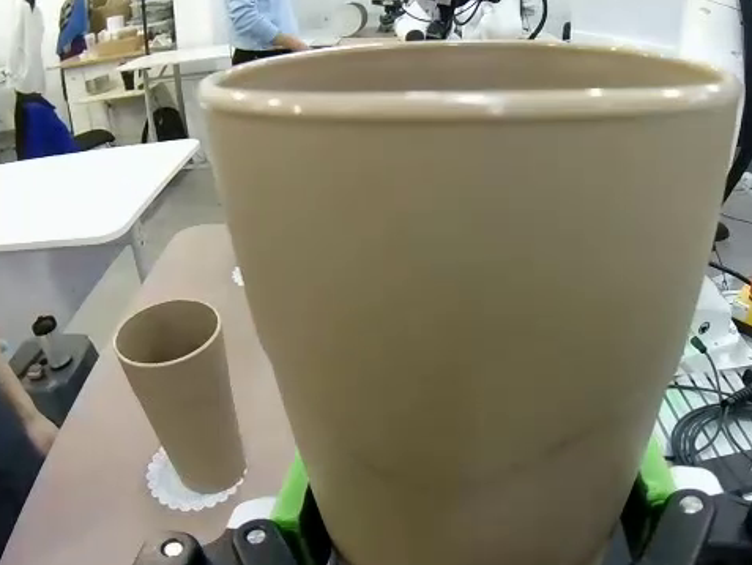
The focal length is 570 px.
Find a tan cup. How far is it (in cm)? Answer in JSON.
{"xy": [473, 224], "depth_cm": 5.9}
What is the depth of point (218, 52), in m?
3.13
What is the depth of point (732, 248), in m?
2.94
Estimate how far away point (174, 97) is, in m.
3.57
